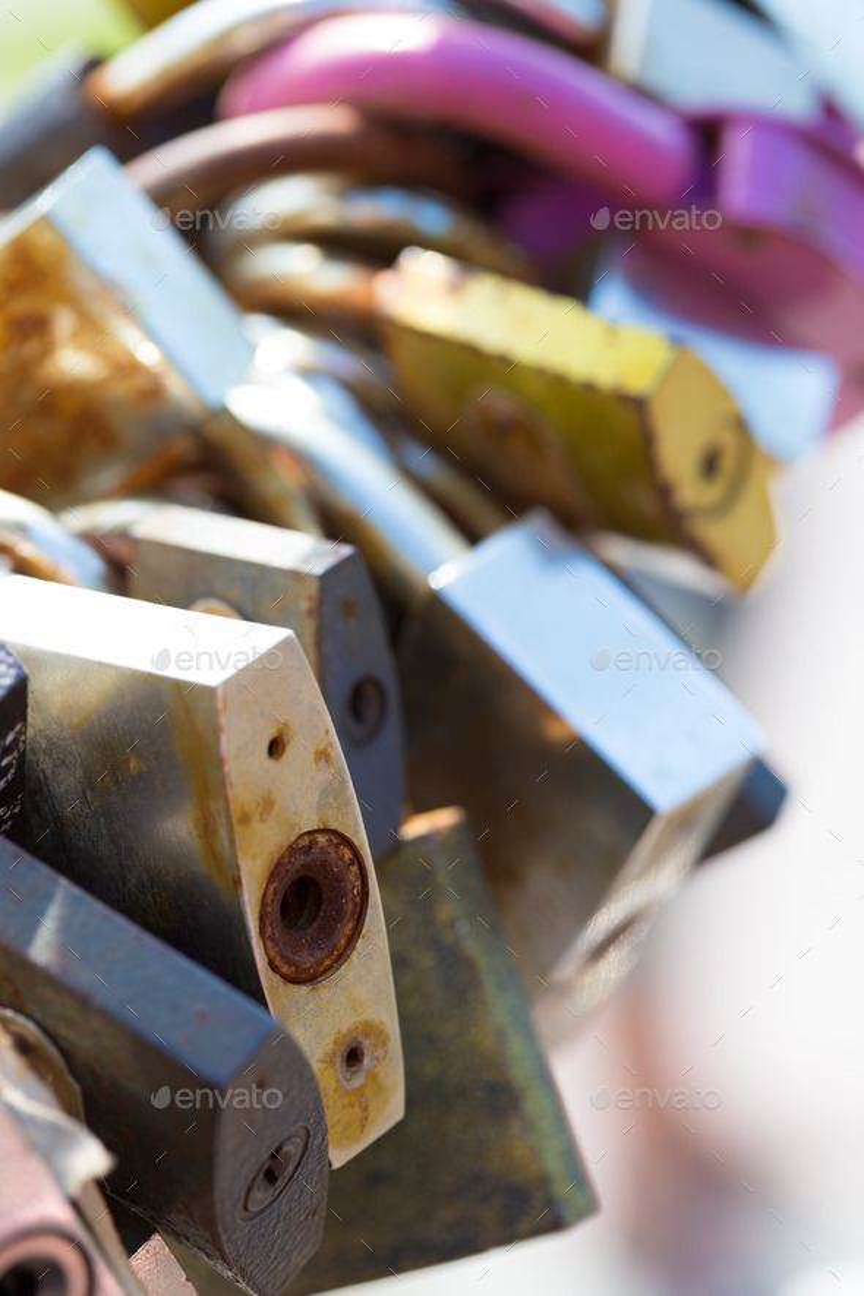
Prompt: Distance of the padlock shackle @ <485, 98> from the lens? Measure in mm. Number only.
Response: 217

Prompt: Is it more than 400mm from the camera to the rusty keyhole?
Response: no

Prompt: Work out how far the padlock @ <527, 705> is from the camera's viewpoint. Measure in mm. Number only.
Response: 188

Prompt: Report the depth value at the yellow painted metal @ <577, 410>. Measure in mm. Number only.
Response: 202

Prompt: Find the distance between the spot at <513, 122> and the camera. Measure in mm. Number only.
Response: 219

Prompt: Depth reading at the spot at <142, 242>? Measure in mm. Number only.
Response: 188

